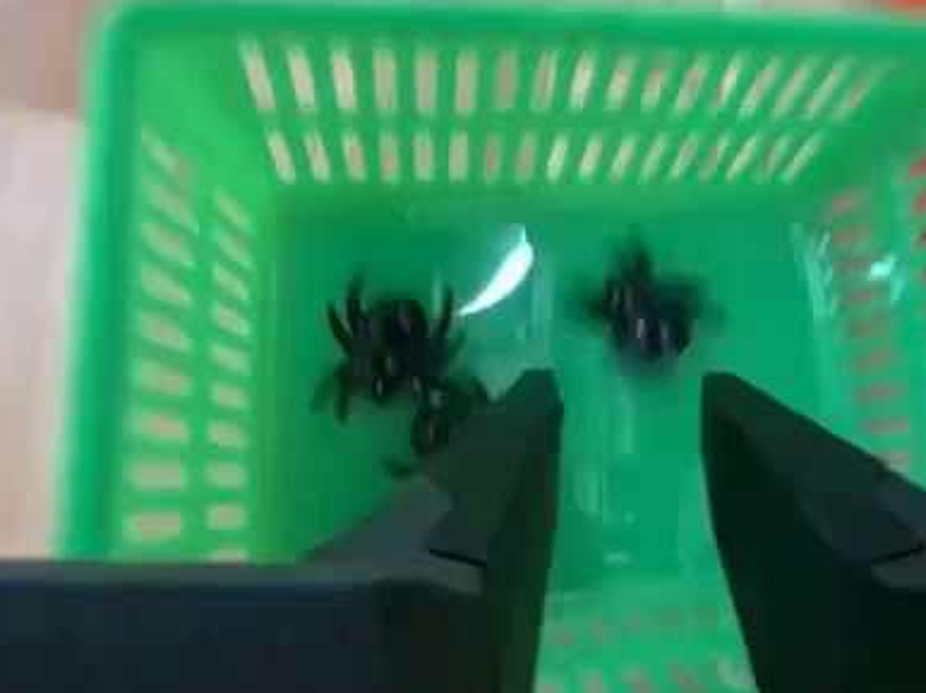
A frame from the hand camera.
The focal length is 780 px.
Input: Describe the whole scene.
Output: A green plastic basket with slotted sides is seen from above, with a few shiny black objects that look like toy spiders on its bottom. Two dark gripper jaws reach in from the lower edge of the view. The picture is somewhat blurry, and a pale surface shows beyond the basket on the left.
Input: After going 90 millimetres forward, am I still short of the green basket at 516,27?
Output: no
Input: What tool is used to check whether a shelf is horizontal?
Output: A spirit level.
Input: to reach the green basket at 516,27 do the jaws go right?
Output: no
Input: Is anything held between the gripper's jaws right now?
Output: No, nothing visible.
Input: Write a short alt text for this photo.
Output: A dark gripper reaches over a green plastic basket with black, spider-like objects inside.
